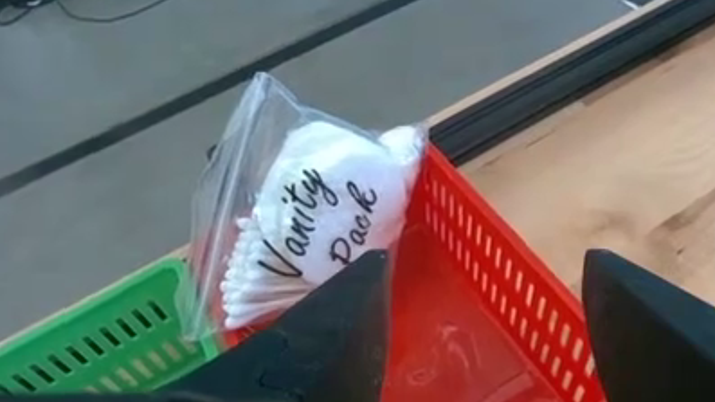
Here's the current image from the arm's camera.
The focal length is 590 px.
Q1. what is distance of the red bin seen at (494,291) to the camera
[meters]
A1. That's 0.252 m.

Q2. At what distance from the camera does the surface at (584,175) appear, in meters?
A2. It's about 0.304 m away.

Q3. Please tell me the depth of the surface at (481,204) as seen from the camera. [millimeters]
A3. 238 mm from the camera.

